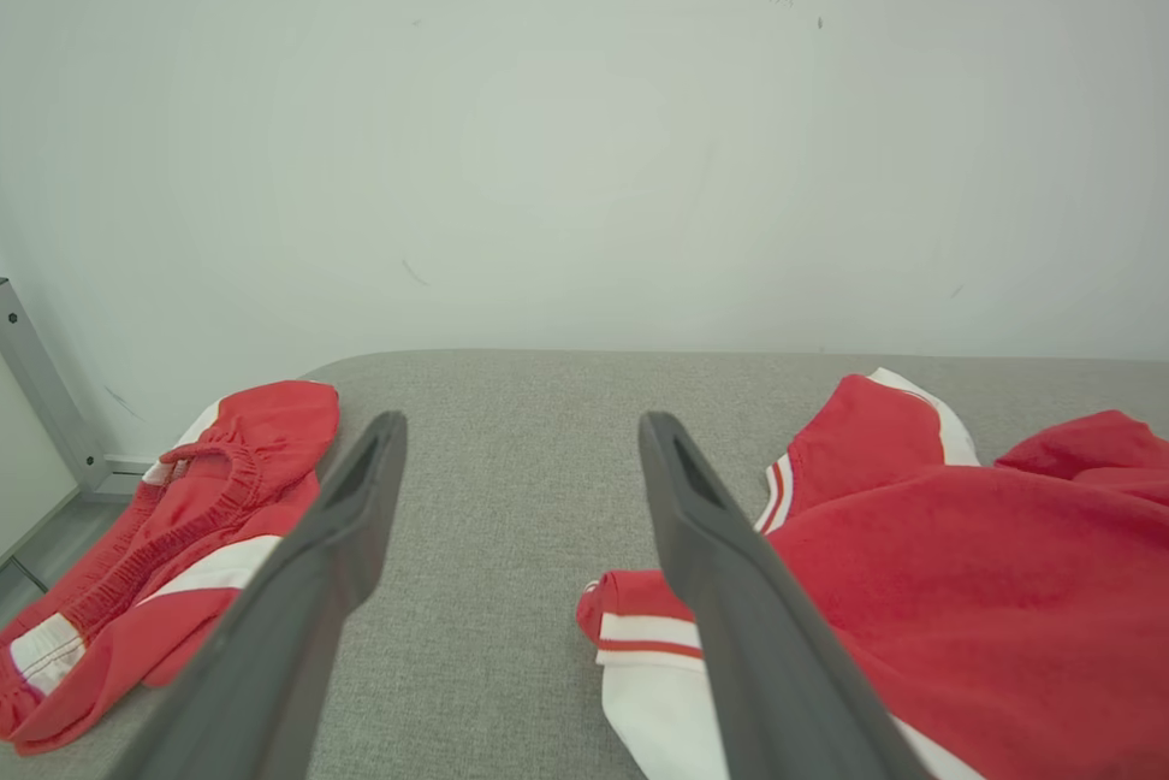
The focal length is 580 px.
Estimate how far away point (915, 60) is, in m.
0.466
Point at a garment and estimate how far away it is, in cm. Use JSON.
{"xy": [108, 636], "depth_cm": 23.9}
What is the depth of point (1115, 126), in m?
0.466
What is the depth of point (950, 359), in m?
0.436
